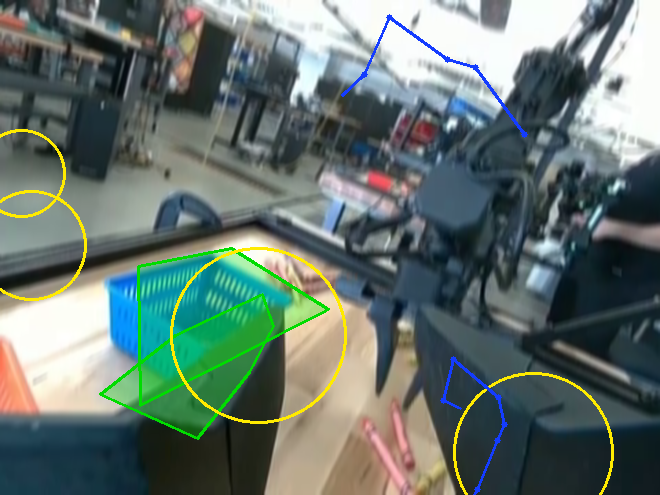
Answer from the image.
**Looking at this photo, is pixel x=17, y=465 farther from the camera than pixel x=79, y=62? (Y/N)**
N

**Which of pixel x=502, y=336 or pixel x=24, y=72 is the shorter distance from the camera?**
pixel x=502, y=336

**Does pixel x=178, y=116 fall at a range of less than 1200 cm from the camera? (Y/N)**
Y

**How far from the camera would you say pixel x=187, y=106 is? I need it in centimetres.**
532 cm

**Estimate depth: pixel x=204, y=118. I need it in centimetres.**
535 cm

